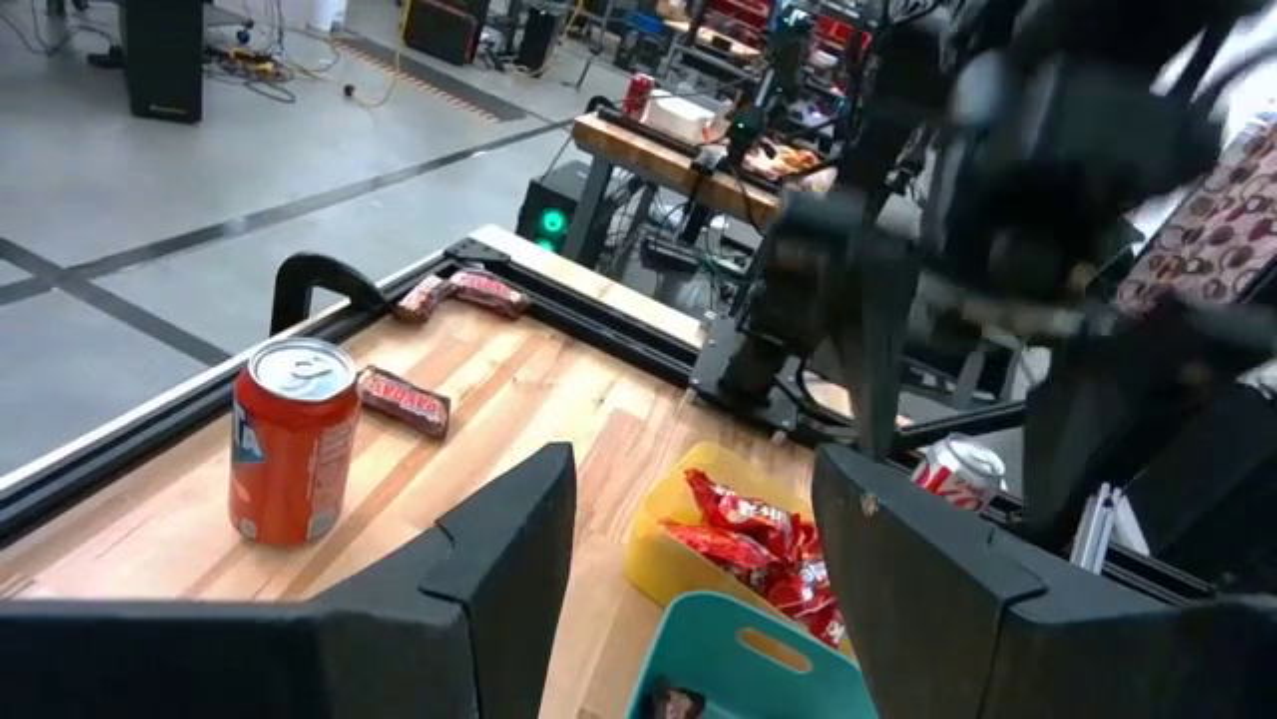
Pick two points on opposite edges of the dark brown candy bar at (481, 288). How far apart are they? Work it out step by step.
Actual size ≈ 8.6 cm
Edges: (452, 278), (527, 305)
Size in pixels = sqrt((527 - 452)^2 + (305 - 278)^2) = 80 px
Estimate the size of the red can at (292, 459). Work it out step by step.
Actual size ≈ 12.7 cm
Edges: (286, 543), (301, 338)
Size in pixels = sqrt((301 - 286)^2 + (543 - 338)^2) = 206 px
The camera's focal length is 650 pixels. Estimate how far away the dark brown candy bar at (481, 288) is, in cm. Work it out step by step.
Depth = focal length * actual size / size in pixels = 650 * 8.6 / 80 = 69.9 cm
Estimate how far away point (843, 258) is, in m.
0.25
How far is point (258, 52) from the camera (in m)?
3.67
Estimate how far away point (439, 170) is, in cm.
342.6
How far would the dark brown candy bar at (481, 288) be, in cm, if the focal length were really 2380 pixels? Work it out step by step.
Depth = focal length * actual size / size in pixels = 2380 * 8.6 / 80 = 255.8 cm
